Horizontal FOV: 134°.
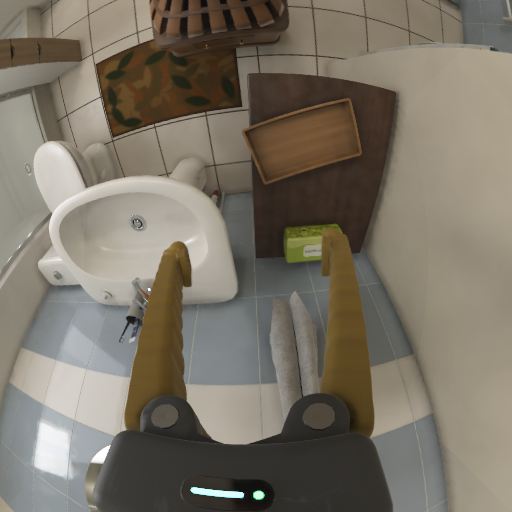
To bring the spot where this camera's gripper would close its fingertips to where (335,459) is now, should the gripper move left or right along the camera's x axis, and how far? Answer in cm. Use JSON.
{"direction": "right", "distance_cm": 1.8}

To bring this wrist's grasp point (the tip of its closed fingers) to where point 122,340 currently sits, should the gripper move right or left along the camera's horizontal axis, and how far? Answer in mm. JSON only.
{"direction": "left", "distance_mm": 423}

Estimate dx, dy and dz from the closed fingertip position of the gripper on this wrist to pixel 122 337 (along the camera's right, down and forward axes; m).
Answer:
(-0.426, 0.265, 0.344)

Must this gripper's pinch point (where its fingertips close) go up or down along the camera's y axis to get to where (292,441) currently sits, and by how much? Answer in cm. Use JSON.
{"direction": "down", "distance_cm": 5.2}

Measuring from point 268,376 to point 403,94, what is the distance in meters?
0.88

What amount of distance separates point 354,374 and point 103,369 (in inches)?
31.46

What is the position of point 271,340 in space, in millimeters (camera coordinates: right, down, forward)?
(37, 204, 501)

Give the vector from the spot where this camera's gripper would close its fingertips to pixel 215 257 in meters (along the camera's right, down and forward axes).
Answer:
(-0.109, 0.009, 0.354)

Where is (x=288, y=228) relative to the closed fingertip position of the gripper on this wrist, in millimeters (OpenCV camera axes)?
(109, -86, 484)

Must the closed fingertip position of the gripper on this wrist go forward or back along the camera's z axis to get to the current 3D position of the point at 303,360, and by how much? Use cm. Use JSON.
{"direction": "forward", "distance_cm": 21.2}

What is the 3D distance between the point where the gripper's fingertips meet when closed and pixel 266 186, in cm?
44.2

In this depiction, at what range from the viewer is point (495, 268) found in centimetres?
23.3

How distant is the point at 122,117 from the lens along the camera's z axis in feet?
3.02

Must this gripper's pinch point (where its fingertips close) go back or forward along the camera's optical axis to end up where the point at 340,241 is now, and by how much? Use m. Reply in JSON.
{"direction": "back", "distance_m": 0.038}

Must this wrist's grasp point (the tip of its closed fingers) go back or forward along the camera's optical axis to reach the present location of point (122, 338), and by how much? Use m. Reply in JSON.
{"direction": "forward", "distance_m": 0.342}

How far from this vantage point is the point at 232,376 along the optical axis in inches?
21.13

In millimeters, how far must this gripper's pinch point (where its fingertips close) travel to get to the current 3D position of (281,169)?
431

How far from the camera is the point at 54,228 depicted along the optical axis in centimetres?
47.9

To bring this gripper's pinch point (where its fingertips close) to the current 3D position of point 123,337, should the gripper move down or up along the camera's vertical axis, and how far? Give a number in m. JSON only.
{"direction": "down", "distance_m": 0.265}
